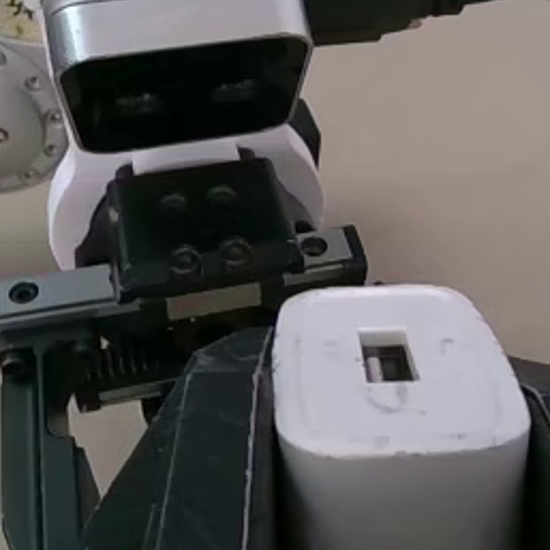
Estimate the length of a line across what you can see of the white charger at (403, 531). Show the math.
True span ≈ 2.0 cm
Endpoints: (289, 535), (516, 529)
Span in the image = sqrt((516 - 289)^2 + (535 - 529)^2) = 227 px
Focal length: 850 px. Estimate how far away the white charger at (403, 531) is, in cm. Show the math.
Distance from the camera = focal length * true span / span in the image = 850 * 2.0 / 227 = 7.5 cm
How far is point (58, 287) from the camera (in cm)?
16.3
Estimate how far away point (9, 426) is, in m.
0.153
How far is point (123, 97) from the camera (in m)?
0.141
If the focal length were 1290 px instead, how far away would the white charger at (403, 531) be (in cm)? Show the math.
Distance from the camera = focal length * true span / span in the image = 1290 * 2.0 / 227 = 11.4 cm
